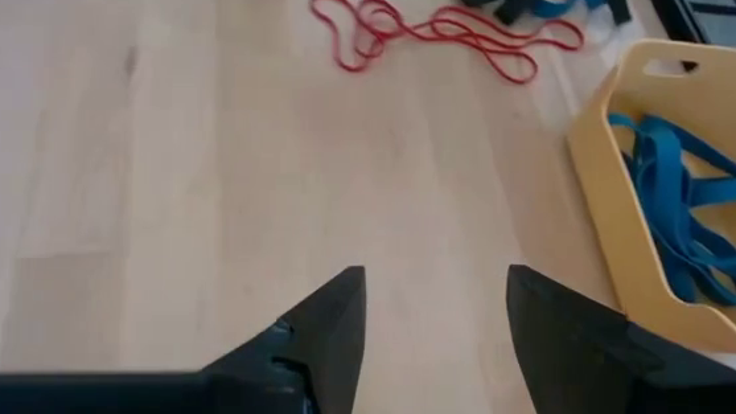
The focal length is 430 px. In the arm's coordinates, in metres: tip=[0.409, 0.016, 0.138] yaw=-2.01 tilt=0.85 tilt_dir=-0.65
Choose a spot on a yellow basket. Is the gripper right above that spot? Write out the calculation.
Yellow basket: pixel (728, 101)
Where the gripper would land: (350, 366)
Error right in the image ≈ 0.272 m
Error up in the image ≈ 0.194 m
Image right, in the arm's axes = (cos(yaw), sin(yaw)) = (cos(-2.01), sin(-2.01)) = (-0.425, -0.905)
Image up, in the arm's axes = (-sin(yaw), cos(yaw)) = (0.905, -0.425)
Move = error right × image right + error up × image up = 0.272 × (-0.425, -0.905) + 0.194 × (0.905, -0.425) = (0.060, -0.329) m
New position = tip + move = (0.409, 0.016) + (0.060, -0.329) = (0.469, -0.313) m
Length of the move = √(0.060² + (-0.329)²) = 0.334 m
Lined up (within 0.02 m)? 0.334 ≥ 0.02, so no
